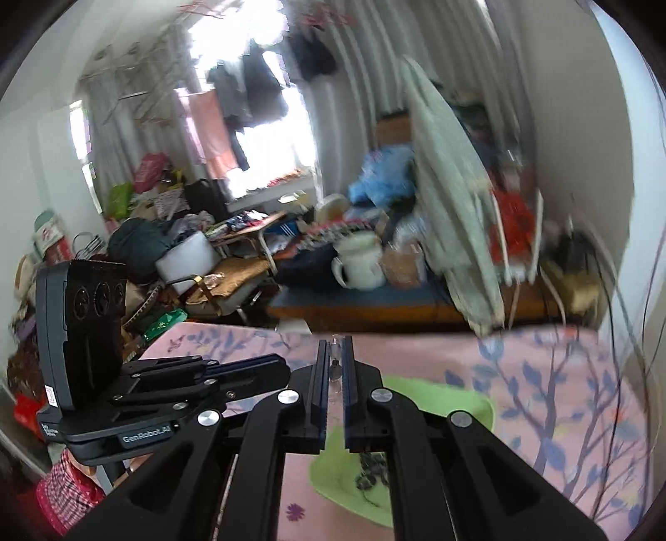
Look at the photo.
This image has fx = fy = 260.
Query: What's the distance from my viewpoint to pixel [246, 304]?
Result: 65 inches
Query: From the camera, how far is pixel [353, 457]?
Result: 10 inches
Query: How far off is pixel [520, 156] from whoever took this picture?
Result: 16 inches
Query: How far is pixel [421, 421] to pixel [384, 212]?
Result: 34 inches
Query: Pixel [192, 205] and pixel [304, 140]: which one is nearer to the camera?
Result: pixel [304, 140]
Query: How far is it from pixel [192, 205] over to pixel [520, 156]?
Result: 99 inches
